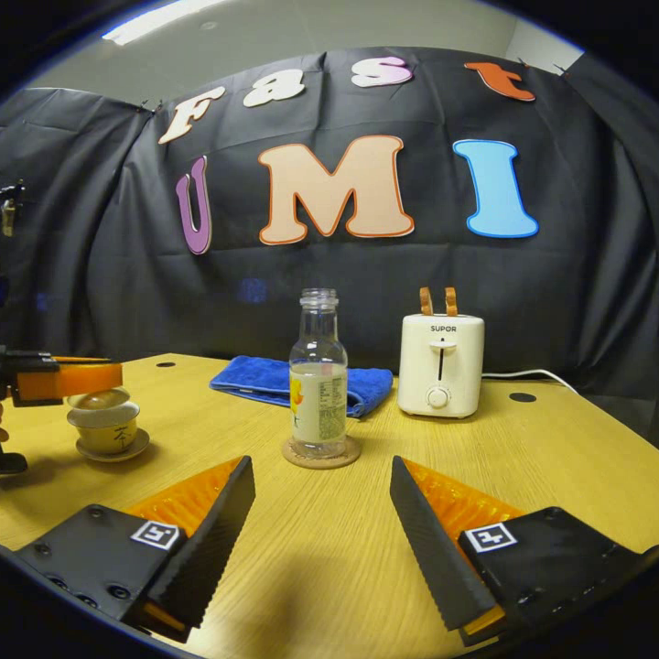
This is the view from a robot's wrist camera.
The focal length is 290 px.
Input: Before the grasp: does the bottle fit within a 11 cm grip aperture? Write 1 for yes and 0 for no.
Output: 1
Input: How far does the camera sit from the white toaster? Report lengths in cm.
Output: About 36.8 cm.
